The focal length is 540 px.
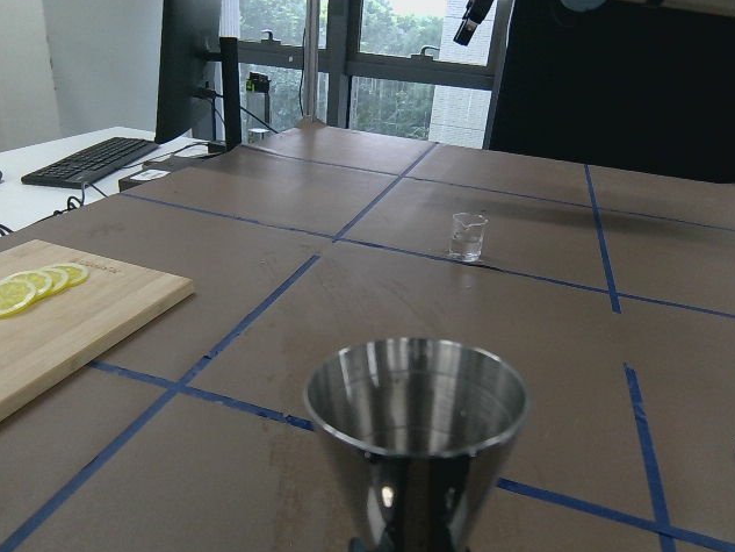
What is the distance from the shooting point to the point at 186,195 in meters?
0.938

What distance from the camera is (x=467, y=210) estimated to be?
99.1 centimetres

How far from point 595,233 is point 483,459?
2.777 ft

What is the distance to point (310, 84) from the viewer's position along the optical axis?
152.1 centimetres

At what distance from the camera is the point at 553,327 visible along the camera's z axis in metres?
0.628

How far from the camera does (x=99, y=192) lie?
1.210 m

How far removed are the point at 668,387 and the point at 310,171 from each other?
81.6 cm

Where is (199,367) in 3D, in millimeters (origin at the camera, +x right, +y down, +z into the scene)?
(-157, 86, 505)

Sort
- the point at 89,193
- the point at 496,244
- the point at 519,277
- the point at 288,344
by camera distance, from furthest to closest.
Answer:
the point at 89,193
the point at 496,244
the point at 519,277
the point at 288,344

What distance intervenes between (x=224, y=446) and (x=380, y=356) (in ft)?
0.772

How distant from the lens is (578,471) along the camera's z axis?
0.423 metres

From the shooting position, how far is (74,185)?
1.227 metres

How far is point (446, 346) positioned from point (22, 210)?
1.125m

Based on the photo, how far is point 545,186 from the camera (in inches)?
46.61

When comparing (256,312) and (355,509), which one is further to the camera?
(256,312)

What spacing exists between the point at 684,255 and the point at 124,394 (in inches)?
33.11

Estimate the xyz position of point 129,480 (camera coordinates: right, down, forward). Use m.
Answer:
(-0.168, 0.145, 0.381)

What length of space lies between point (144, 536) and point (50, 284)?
13.24 inches

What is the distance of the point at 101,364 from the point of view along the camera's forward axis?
49.7cm

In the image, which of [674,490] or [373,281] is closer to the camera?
[674,490]

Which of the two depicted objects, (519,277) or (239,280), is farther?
(519,277)

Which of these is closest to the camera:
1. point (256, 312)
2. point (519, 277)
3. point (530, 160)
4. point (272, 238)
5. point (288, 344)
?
point (288, 344)

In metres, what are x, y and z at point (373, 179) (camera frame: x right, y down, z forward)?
(0.012, -0.202, 1.132)
